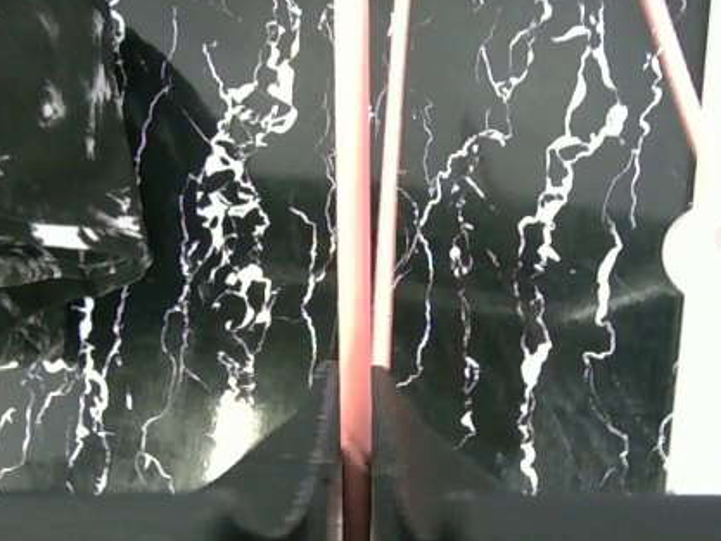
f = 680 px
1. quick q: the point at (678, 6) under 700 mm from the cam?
yes
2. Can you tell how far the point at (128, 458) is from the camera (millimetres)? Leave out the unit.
447
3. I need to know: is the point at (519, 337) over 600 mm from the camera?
no
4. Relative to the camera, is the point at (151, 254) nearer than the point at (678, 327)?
no
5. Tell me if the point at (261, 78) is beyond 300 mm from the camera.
yes
